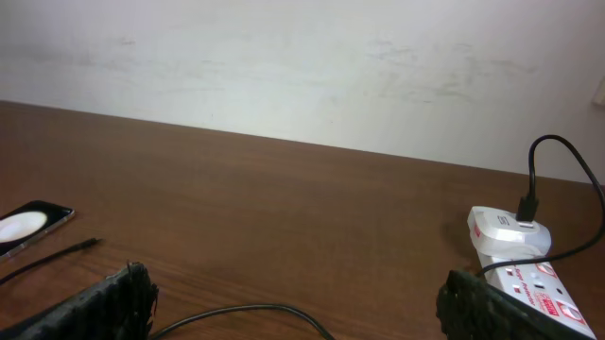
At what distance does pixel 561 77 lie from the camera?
19.36 inches

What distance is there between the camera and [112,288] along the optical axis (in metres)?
0.076

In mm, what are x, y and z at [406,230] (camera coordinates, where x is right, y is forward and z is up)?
(141, 404, -82)

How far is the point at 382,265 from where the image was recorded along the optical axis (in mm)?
346

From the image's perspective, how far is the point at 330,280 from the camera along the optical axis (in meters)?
0.325

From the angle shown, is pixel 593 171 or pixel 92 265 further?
pixel 593 171

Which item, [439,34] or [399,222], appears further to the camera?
[439,34]

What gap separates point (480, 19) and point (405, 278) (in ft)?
1.396

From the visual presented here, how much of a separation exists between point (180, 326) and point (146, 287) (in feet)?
0.706

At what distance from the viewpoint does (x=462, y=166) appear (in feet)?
1.920

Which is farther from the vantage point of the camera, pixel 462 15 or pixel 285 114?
pixel 285 114

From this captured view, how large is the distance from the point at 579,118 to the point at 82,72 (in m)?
1.004

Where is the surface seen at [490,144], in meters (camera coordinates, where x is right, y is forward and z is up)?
(0.352, 0.564, 0.044)

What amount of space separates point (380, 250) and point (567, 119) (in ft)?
1.401

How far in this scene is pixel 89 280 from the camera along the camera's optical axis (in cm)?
31.0

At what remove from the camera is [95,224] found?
388 millimetres

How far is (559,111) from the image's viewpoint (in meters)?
0.513
